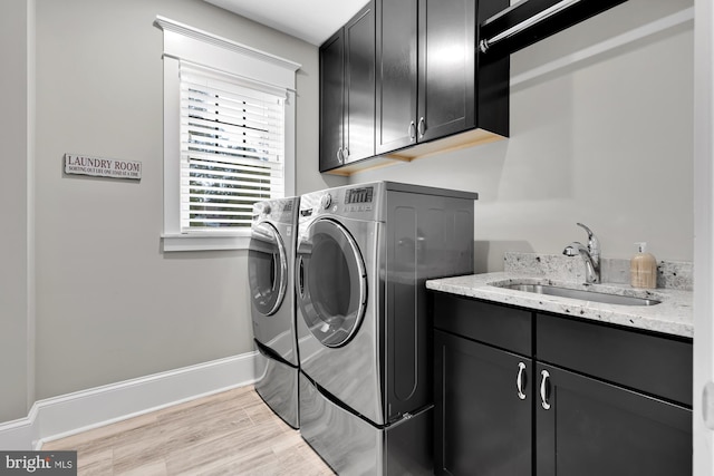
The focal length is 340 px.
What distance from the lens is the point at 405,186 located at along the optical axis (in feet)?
4.82

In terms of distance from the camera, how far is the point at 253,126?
2.59 m

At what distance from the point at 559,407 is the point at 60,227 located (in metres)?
2.54

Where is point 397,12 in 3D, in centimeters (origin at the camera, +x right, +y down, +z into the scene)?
(26, -142, 213)

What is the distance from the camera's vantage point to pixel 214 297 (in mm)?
2436

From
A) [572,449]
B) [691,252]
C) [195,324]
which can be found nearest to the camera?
[572,449]

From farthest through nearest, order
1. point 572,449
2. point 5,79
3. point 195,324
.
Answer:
1. point 195,324
2. point 5,79
3. point 572,449

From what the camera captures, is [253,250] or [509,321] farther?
[253,250]

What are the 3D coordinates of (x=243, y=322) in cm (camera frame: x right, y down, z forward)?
(-86, 65, 257)

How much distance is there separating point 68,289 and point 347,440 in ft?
5.82

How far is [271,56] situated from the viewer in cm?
262

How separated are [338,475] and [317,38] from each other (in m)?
3.03

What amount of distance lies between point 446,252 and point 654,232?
0.86m

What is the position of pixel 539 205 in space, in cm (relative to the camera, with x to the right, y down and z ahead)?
(98, -17, 182)

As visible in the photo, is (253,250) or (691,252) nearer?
(691,252)

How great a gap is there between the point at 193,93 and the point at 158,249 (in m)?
1.10

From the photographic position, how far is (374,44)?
7.55 feet

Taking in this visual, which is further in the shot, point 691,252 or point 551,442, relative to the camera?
point 691,252

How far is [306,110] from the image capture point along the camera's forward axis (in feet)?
9.39

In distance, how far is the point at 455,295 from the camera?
142 cm

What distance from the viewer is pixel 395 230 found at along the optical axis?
1.44m

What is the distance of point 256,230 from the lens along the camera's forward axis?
7.63 feet

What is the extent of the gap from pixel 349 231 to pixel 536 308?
0.79 metres
